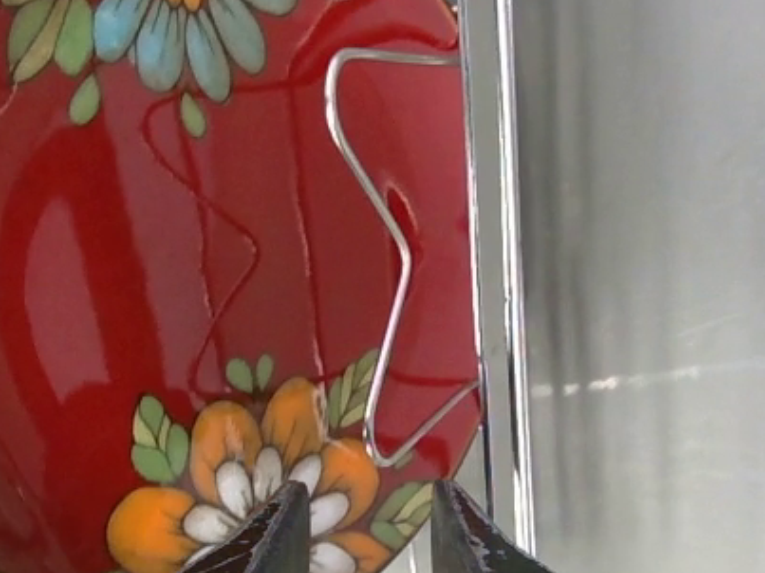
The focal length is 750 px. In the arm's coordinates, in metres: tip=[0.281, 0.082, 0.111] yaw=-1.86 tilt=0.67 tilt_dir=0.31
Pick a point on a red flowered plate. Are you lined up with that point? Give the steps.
Red flowered plate: pixel (112, 257)
Going straight down, the gripper lands at: (502, 366)
Error right in the image: about -0.048 m
Error up in the image: about 0.046 m
Image right, in the arm's axes = (cos(yaw), sin(yaw)) = (cos(-1.86), sin(-1.86)) = (-0.285, -0.958)
Image up, in the arm's axes = (-sin(yaw), cos(yaw)) = (0.958, -0.285)
Move = error right * image right + error up * image up = -0.048 * (-0.285, -0.958) + 0.046 * (0.958, -0.285) = (0.058, 0.033) m
Target = tip + move = (0.281, 0.082) + (0.058, 0.033) = (0.339, 0.115) m
Distance to move = sqrt(0.058^2 + 0.033^2) = 0.067 m
Lined up (within 0.02 m)? 0.067 >= 0.02, so no
